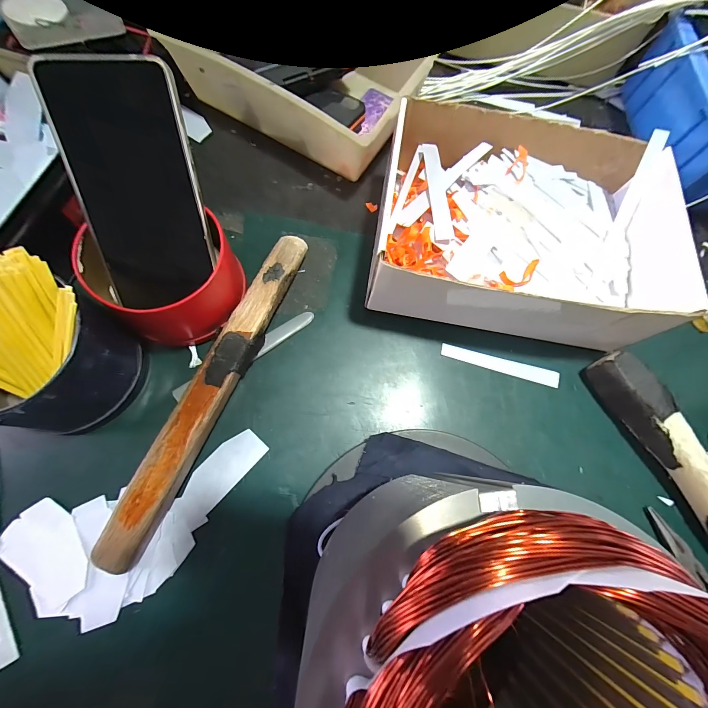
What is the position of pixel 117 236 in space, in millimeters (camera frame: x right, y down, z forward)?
(-174, -86, 235)

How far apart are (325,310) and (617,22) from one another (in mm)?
446

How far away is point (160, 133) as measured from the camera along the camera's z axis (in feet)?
0.69

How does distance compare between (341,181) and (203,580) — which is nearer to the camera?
(203,580)

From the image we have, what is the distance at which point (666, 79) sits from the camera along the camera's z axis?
1.161 ft

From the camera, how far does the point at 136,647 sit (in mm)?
212

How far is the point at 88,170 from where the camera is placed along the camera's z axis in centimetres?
21.6

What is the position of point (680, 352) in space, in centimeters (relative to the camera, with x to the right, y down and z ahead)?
(31.8, -0.1, 31.0)

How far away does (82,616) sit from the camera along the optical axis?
209 millimetres

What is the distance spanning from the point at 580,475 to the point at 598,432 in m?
0.04

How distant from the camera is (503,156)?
29.9 cm

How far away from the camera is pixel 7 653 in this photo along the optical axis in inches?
8.08

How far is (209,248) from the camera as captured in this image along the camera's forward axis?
24.5 cm

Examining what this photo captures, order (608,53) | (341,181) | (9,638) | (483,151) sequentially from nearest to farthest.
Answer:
(9,638) < (483,151) < (341,181) < (608,53)

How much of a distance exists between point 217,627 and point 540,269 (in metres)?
0.37

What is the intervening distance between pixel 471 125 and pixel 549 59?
19.4cm

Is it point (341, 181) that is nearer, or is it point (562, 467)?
point (562, 467)

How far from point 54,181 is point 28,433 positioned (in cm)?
19.8

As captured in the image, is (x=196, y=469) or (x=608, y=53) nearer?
(x=196, y=469)

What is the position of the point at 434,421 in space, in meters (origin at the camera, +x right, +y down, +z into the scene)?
(0.069, 0.058, 0.273)

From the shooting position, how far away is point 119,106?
0.662ft

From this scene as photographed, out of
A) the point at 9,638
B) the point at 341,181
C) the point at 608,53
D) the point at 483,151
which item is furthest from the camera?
the point at 608,53

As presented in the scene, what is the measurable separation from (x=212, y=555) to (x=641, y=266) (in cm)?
42.1
